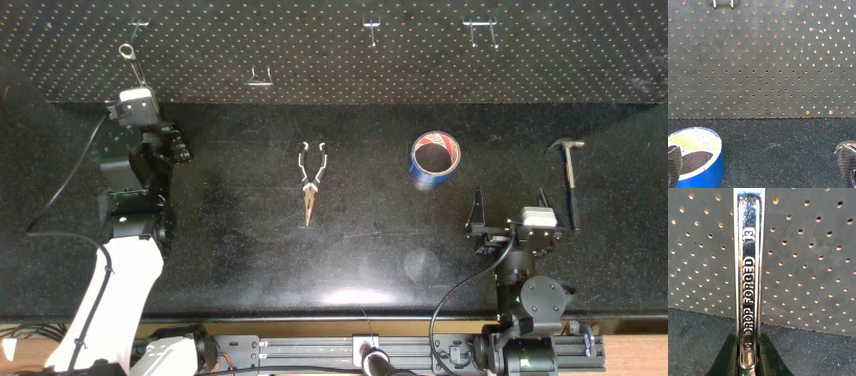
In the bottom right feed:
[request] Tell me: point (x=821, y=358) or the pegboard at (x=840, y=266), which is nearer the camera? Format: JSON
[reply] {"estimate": "pegboard at (x=840, y=266)"}
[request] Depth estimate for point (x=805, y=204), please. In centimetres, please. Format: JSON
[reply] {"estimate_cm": 14.8}
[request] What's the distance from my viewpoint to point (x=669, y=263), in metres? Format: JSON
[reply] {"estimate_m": 0.209}
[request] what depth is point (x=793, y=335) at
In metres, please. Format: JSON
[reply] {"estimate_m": 0.260}
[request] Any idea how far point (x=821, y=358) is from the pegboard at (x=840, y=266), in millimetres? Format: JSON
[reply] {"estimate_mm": 134}
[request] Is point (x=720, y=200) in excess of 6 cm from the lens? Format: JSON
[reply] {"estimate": true}
